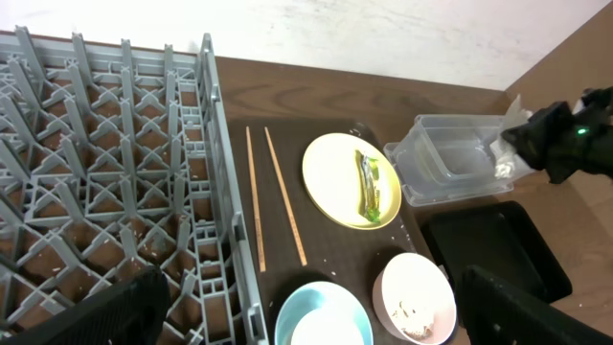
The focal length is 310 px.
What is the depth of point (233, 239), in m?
0.343
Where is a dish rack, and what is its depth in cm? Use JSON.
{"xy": [120, 197], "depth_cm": 37.8}
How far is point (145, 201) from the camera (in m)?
0.385
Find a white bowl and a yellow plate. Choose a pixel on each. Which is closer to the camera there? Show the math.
White bowl: at (412, 278), depth ~ 46.0 cm
Yellow plate: at (330, 171), depth ~ 53.5 cm
Depths: 46.0 < 53.5
Answer: white bowl
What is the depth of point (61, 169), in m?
0.370
